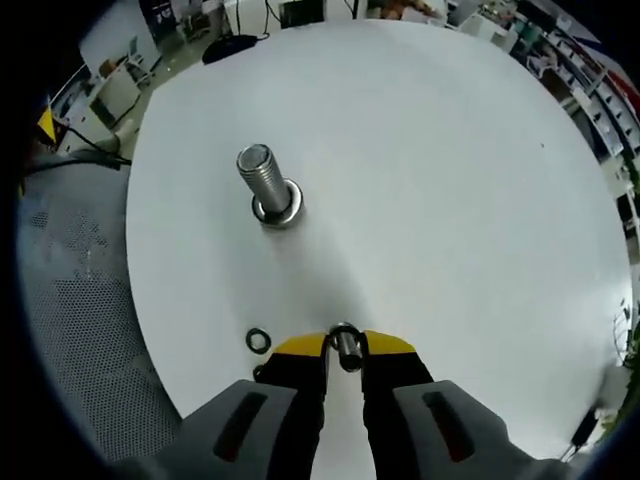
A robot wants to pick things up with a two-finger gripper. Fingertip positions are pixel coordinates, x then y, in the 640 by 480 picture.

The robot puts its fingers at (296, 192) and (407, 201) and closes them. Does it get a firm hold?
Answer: No

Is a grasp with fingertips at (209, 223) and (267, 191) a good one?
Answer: No

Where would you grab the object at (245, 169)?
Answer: [[239, 205], [299, 171]]

